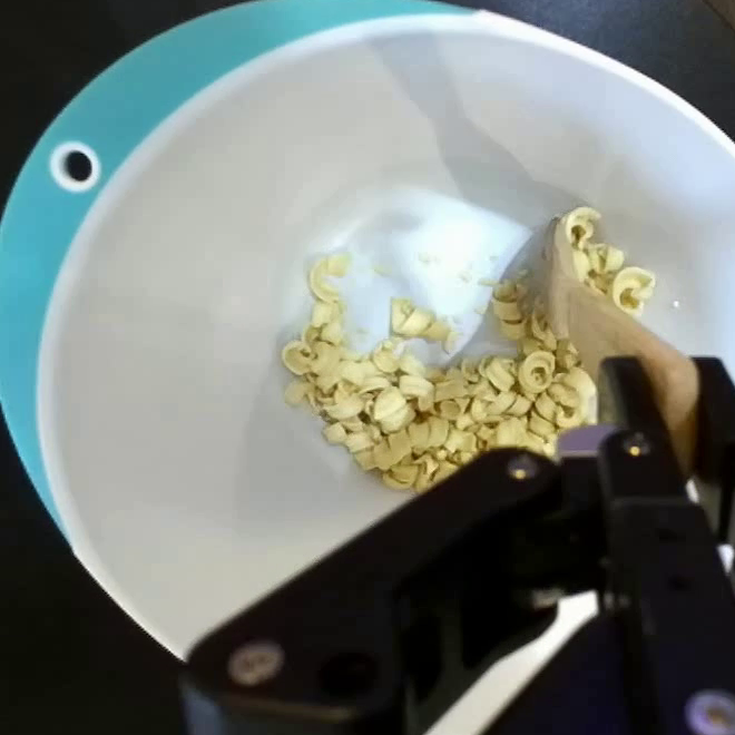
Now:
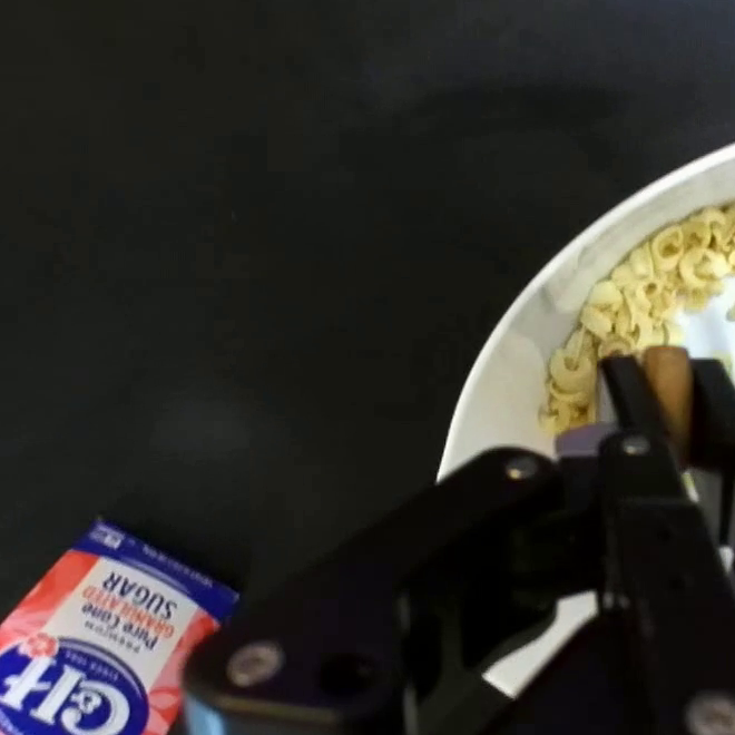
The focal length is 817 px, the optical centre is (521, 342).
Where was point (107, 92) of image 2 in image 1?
out of view
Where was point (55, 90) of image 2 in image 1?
out of view
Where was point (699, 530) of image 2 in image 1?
on the gripper
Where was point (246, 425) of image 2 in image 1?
out of view
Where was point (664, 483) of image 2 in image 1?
on the gripper
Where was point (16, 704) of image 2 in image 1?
out of view
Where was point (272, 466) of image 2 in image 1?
out of view
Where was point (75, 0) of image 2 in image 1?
out of view
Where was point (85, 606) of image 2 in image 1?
out of view
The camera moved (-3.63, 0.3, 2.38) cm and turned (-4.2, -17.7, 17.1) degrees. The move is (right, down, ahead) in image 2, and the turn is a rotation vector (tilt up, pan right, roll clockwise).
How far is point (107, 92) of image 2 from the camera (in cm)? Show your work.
Match in image 1: out of view, so can't triangulate
Depth ≈ 39.6 cm
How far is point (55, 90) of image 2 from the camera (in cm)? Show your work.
Match in image 1: out of view, so can't triangulate
Depth ≈ 39.7 cm
